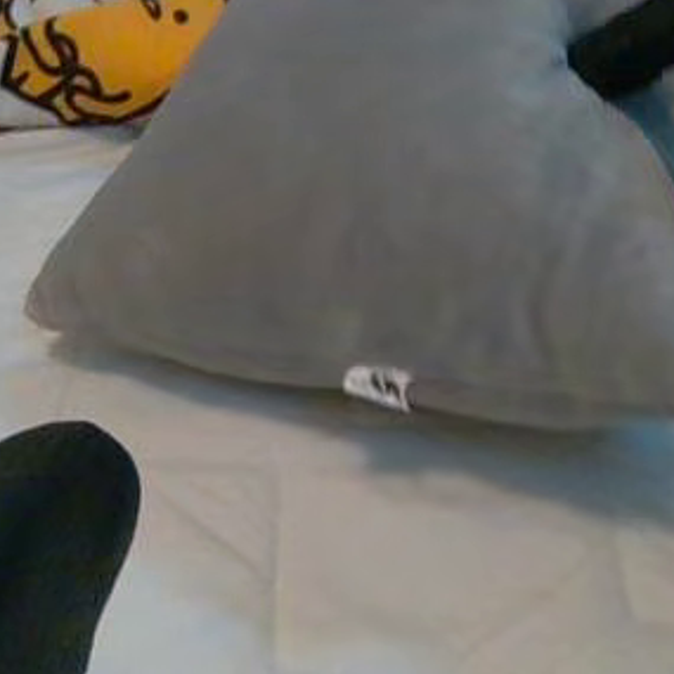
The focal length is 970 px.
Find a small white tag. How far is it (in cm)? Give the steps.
Location: (381, 389)
Opposite edges: (343, 377), (407, 393)
Apparent size = √((407 - 343)² + (393 - 377)²) = 66 px
Actual size ≈ 2.3 cm
Depth = focal length · actual size / apparent size = 970 · 2.3 / 66 = 33.8 cm
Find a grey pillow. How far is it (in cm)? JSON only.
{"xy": [459, 147], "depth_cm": 31.3}
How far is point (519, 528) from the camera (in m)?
0.344
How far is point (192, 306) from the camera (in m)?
0.355
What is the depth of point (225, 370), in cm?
36.9
